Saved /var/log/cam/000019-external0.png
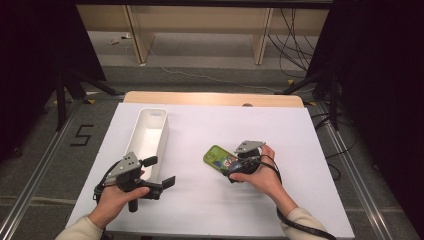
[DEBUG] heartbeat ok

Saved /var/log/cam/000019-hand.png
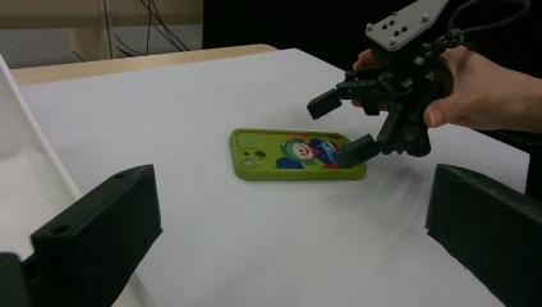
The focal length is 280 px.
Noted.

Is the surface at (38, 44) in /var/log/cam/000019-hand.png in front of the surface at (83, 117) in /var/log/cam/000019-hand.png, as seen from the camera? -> no
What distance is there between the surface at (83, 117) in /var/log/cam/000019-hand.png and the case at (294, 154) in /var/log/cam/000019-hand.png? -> 0.234 m
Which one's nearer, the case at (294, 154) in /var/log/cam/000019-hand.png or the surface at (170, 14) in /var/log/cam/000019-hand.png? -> the case at (294, 154) in /var/log/cam/000019-hand.png
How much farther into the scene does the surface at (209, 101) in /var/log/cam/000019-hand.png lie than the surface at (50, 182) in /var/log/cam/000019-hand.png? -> 0.183 m
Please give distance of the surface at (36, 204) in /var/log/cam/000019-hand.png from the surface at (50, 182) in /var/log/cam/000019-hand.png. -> 0.018 m
